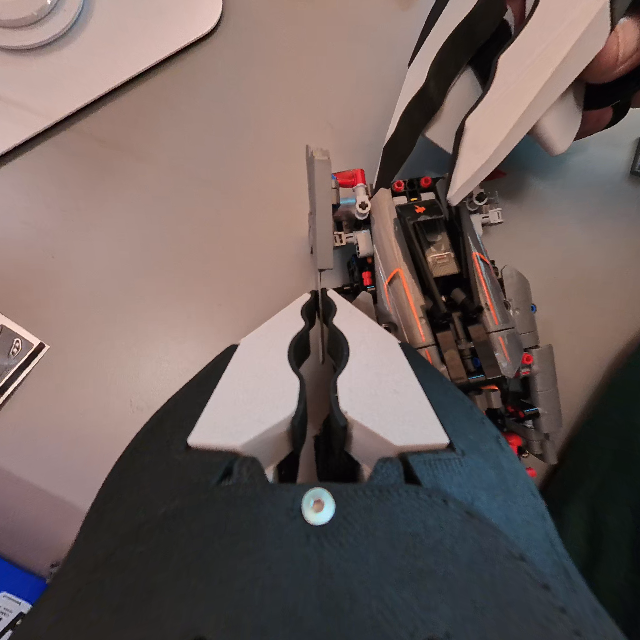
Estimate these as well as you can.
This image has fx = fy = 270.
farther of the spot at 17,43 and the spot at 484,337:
the spot at 17,43
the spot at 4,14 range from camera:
166mm
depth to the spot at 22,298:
172mm
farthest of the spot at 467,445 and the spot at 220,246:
the spot at 220,246
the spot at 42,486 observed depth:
169mm
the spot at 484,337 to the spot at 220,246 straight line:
167mm
